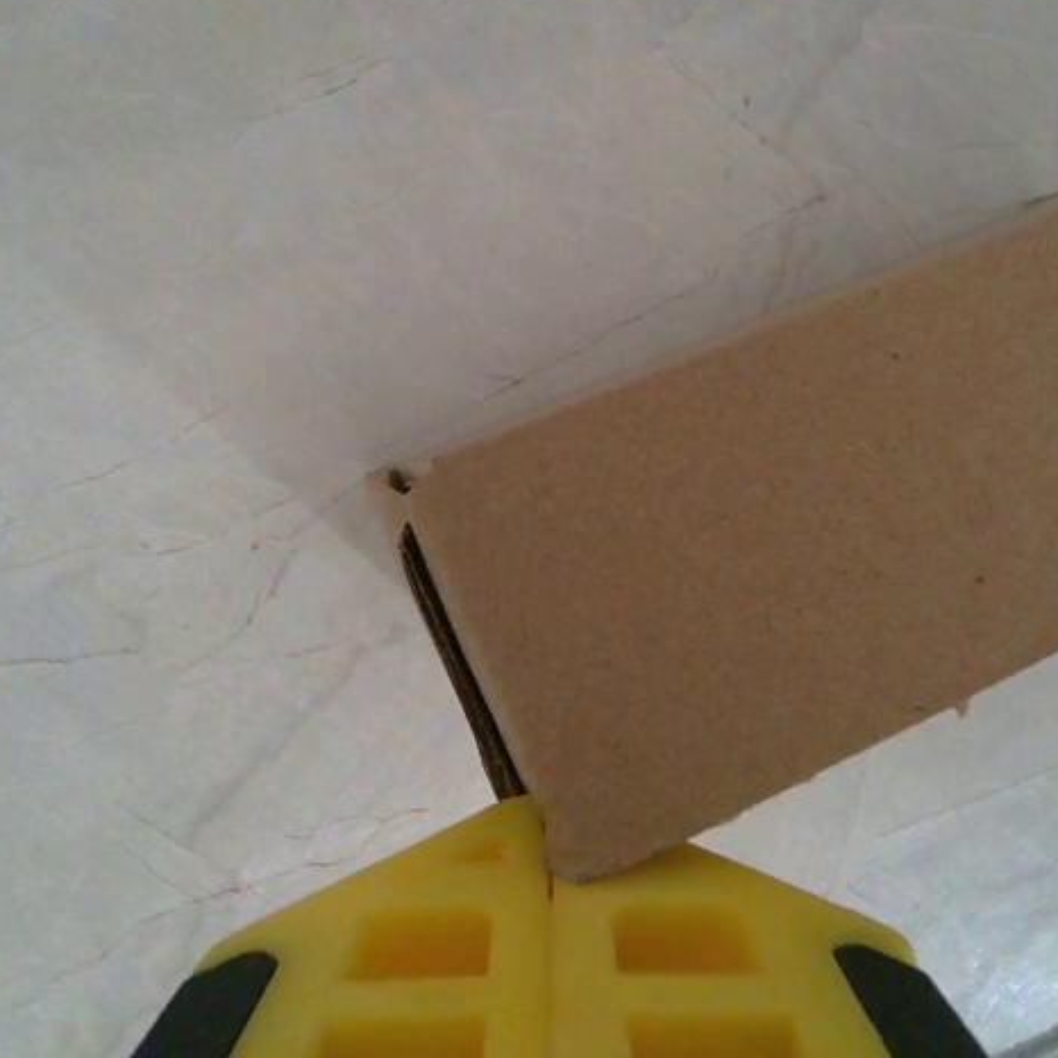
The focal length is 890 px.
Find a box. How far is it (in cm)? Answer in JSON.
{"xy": [689, 582], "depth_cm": 8.1}
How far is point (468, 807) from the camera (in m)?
0.237
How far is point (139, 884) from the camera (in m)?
0.221
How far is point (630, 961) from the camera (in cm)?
7.0
